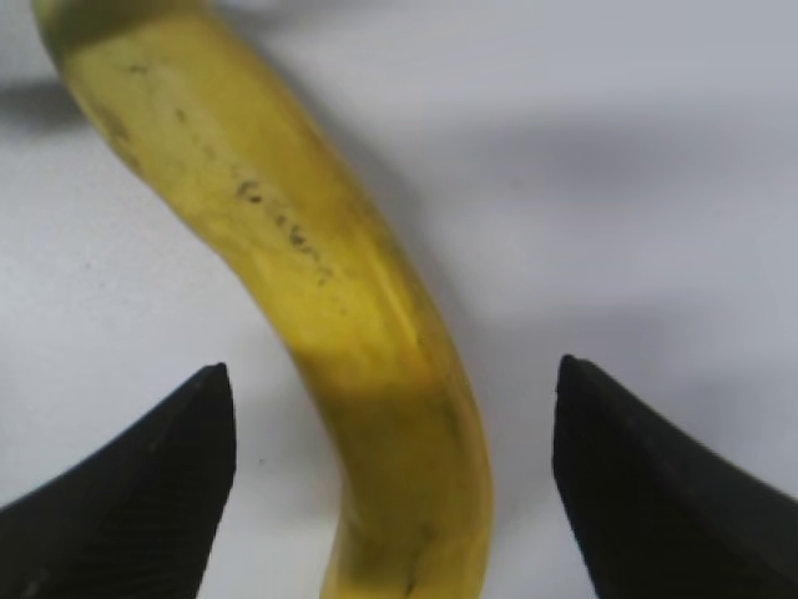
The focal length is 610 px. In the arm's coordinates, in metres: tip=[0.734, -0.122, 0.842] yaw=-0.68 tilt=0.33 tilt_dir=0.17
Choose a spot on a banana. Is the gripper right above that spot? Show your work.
Banana: at (338, 300)
Spot straight below the gripper: (389, 395)
Gap right in the image: about -0.010 m
Gap up in the image: about 0.020 m
Image right, in the arm's axes = (cos(yaw), sin(yaw)) = (cos(-0.68), sin(-0.68)) = (0.778, -0.629)
Image up, in the arm's axes = (-sin(yaw), cos(yaw)) = (0.629, 0.778)
Move = gap right * image right + gap up * image up = -0.010 * (0.778, -0.629) + 0.020 * (0.629, 0.778) = (0.005, 0.022) m
Goal = tip + move = (0.734, -0.122) + (0.005, 0.022) = (0.739, -0.100) m
Distance to move = sqrt(0.005^2 + 0.022^2) = 0.023 m
Lined up (within 0.02 m)? 0.023 >= 0.02, so no
